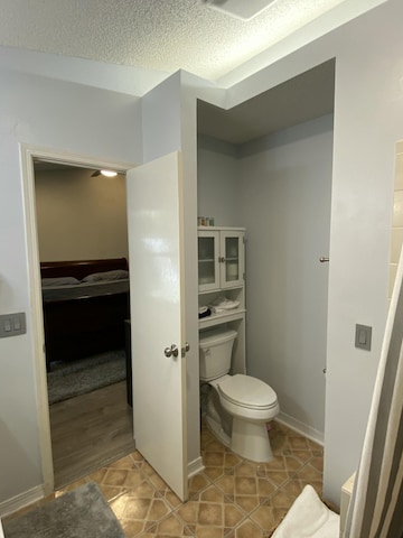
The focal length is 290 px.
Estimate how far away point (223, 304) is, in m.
2.428
